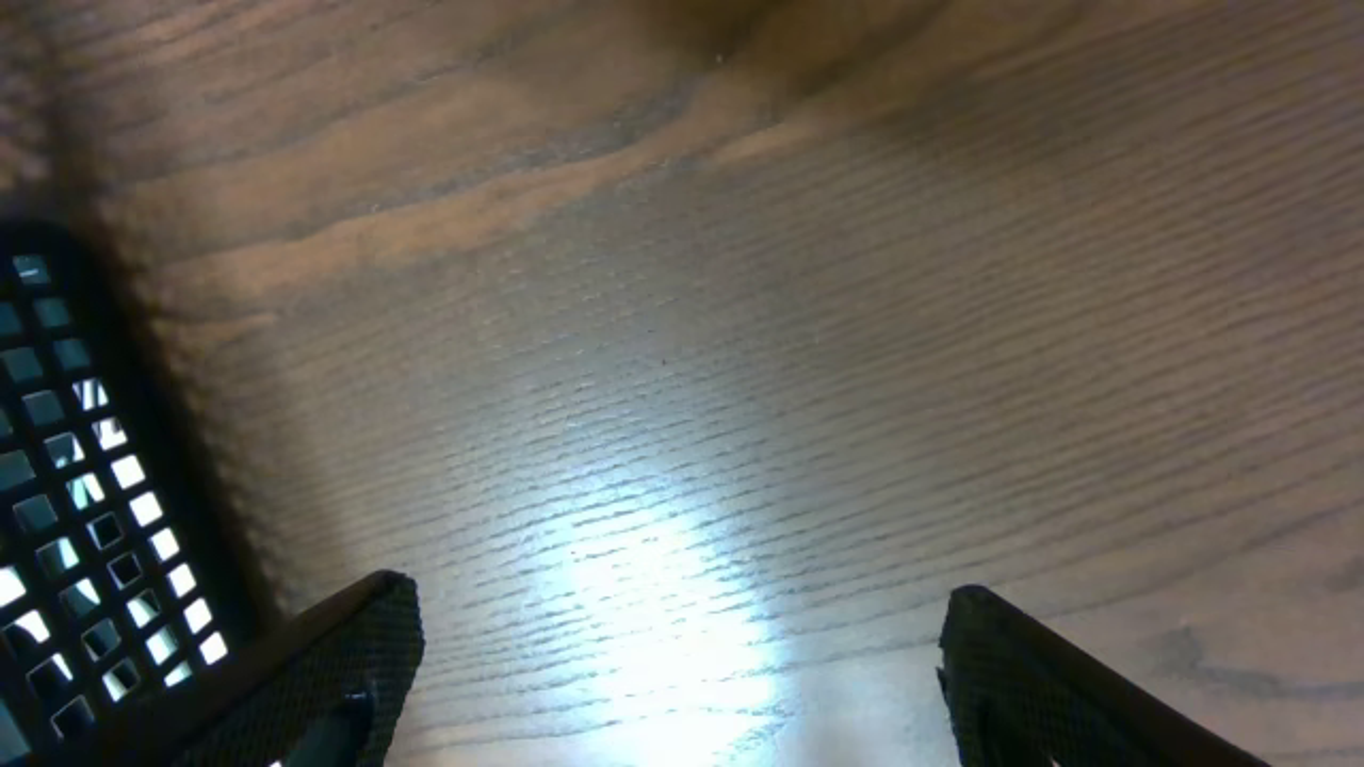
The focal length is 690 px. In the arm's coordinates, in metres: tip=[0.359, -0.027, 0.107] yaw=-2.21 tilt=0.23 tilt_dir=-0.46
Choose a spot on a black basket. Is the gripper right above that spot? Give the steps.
Black basket: at (131, 606)
Going straight down, the gripper lands at: (693, 416)
Error right in the image ≈ -0.153 m
Error up in the image ≈ -0.047 m
Image right, in the arm's axes = (cos(yaw), sin(yaw)) = (cos(-2.21), sin(-2.21)) = (-0.597, -0.803)
Image up, in the arm's axes = (-sin(yaw), cos(yaw)) = (0.803, -0.597)
Move = error right × image right + error up × image up = -0.153 × (-0.597, -0.803) + (-0.047) × (0.803, -0.597) = (0.054, 0.151) m
New position = tip + move = (0.359, -0.027) + (0.054, 0.151) = (0.413, 0.124) m
Length of the move = √(0.054² + 0.151²) = 0.160 m
Lined up (within 0.02 m)? 0.160 ≥ 0.02, so no
